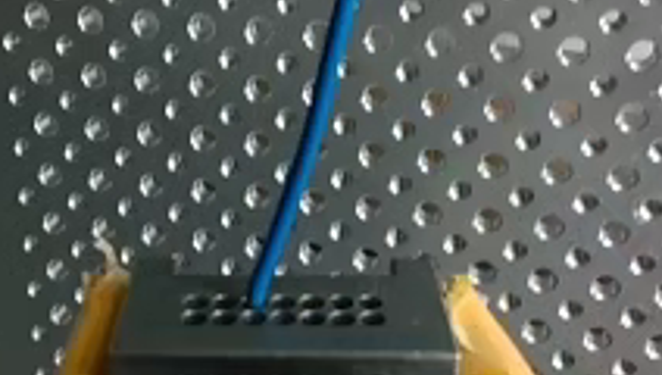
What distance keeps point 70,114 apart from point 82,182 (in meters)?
0.03

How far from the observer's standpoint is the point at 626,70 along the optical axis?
0.30 meters

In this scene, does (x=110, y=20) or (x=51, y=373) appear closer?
(x=110, y=20)

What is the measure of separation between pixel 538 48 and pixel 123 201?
156 millimetres

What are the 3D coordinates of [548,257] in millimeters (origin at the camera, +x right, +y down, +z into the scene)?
(73, 24, 324)

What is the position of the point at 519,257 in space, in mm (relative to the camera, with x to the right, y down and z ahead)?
(64, 24, 326)

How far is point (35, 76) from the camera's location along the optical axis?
0.33 meters

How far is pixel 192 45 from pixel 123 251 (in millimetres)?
87

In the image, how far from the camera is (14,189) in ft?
1.14

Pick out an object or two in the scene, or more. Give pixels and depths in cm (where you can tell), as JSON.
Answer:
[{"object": "dark grey connector", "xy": [282, 345]}, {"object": "blue cable", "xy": [329, 70]}, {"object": "perforated table", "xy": [619, 89], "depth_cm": 29.9}]

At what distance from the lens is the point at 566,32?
0.29 metres

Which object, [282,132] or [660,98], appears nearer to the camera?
[660,98]

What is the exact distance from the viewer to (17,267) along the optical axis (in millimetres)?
362

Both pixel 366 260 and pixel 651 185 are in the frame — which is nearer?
pixel 651 185

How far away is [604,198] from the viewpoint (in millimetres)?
313

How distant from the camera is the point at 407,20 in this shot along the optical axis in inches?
11.86

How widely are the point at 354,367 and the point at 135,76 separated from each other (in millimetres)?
226

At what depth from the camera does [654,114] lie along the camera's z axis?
0.984ft
